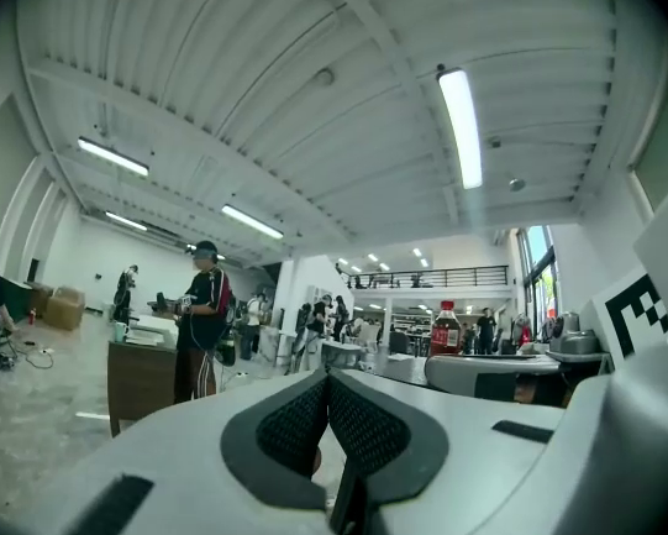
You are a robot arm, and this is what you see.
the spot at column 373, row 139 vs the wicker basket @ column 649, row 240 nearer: Not in frame.
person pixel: column 205, row 323
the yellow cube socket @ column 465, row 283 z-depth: Not in the image.
